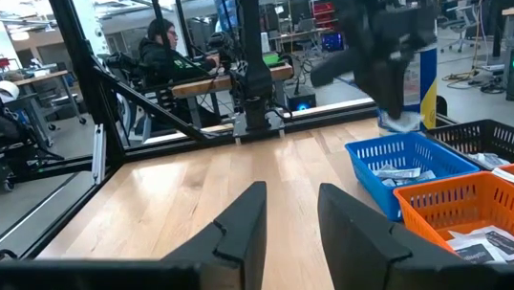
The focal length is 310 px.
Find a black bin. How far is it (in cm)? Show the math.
Position in the image: (481, 136)
Edges: (496, 153), (501, 122)
Size in pixels = sqrt((501 - 496)^2 + (153 - 122)^2) = 31 px
Physical size: about 4.8 cm
Distance from the camera = focal length * physical size / size in pixels = 310 * 4.8 / 31 = 48.0 cm
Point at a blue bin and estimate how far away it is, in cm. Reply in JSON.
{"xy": [405, 150], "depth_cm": 50.3}
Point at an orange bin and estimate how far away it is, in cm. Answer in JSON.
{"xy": [465, 203], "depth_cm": 36.3}
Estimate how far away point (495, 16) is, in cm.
309.4
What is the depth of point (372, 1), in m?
0.372
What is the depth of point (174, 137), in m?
0.791
